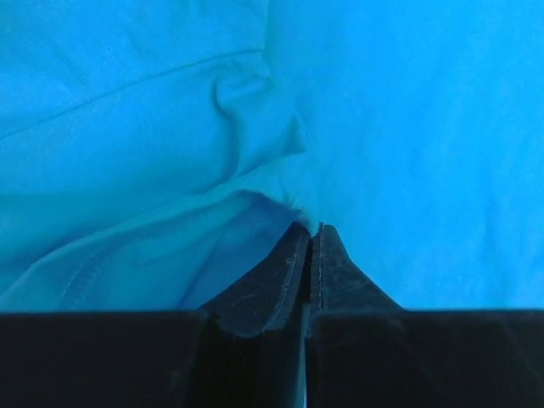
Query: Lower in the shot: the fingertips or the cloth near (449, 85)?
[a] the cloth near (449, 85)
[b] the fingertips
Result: [b] the fingertips
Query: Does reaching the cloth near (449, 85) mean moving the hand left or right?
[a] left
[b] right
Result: [b] right
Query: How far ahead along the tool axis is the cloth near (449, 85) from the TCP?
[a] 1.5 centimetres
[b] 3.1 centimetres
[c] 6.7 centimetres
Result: [c] 6.7 centimetres
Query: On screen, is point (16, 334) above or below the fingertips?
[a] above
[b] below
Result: [b] below
